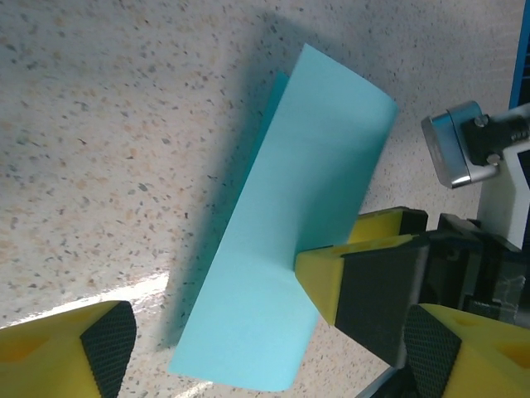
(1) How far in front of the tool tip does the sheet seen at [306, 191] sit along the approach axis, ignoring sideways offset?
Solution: About 97 millimeters
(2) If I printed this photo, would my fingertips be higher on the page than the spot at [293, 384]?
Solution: Yes
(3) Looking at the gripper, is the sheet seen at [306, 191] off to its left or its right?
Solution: Right
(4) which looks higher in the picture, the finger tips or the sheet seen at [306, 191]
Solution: The sheet seen at [306, 191]
